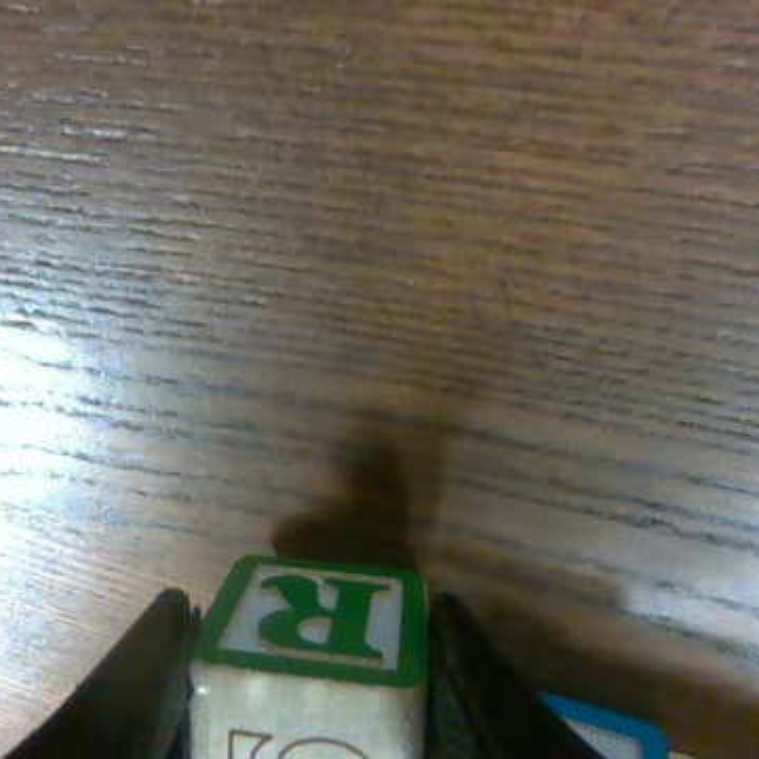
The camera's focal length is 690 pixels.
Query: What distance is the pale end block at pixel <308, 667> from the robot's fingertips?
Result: 0.017 meters.
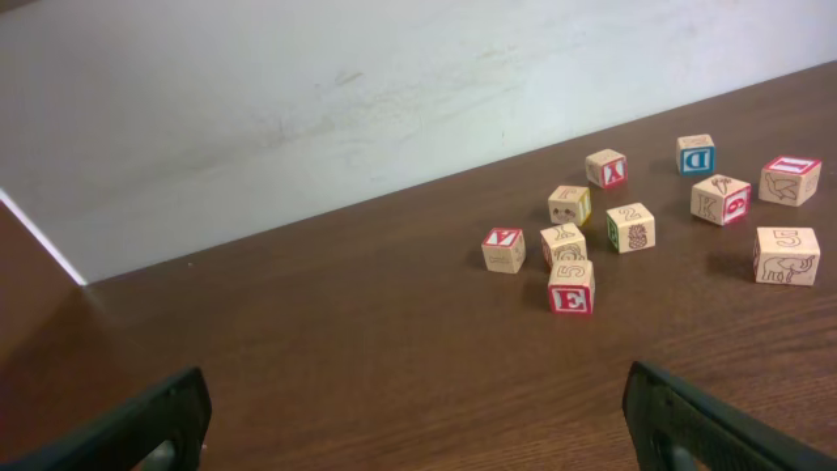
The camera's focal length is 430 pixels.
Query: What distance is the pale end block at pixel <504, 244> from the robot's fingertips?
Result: 0.301 meters.
